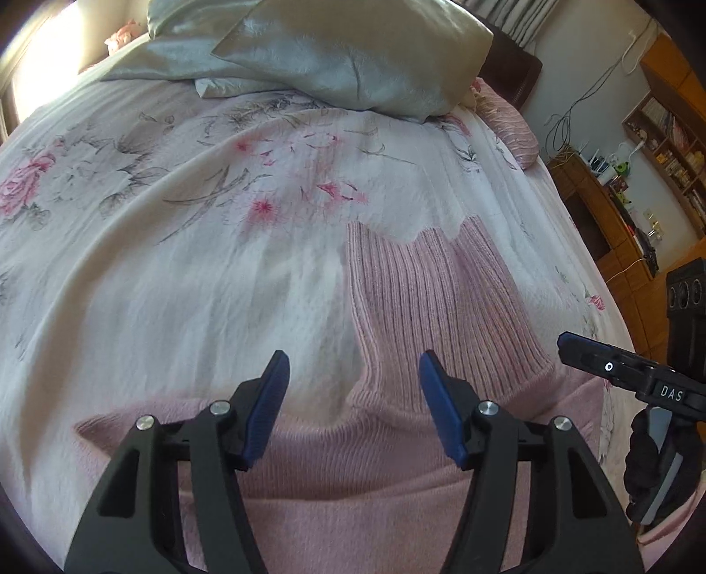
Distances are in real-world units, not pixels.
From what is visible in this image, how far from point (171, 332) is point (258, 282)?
64 mm

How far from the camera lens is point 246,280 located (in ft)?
0.531

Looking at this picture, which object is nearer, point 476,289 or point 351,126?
point 476,289

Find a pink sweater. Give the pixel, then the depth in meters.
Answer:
(353, 476), 0.125 meters

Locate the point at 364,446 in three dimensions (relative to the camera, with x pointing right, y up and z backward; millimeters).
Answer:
(5, -82, -125)

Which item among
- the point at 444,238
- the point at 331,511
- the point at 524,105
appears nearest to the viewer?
the point at 331,511

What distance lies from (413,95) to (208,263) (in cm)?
41.6

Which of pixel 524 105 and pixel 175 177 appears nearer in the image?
pixel 175 177

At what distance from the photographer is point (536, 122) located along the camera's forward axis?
1.327m

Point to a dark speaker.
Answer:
[688,291]

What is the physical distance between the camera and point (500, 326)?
184mm

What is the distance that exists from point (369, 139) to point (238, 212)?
199mm

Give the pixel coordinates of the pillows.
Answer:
(335, 53)

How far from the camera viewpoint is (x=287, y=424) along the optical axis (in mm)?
119

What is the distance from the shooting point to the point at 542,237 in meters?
0.428

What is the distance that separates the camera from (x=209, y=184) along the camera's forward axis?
183mm

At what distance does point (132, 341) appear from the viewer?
115mm

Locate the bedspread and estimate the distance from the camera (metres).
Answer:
(176, 274), 0.144 metres

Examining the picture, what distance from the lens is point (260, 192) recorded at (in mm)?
199

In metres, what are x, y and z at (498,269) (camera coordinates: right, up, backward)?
(0.116, 0.016, -0.194)

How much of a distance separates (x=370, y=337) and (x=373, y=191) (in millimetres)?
156
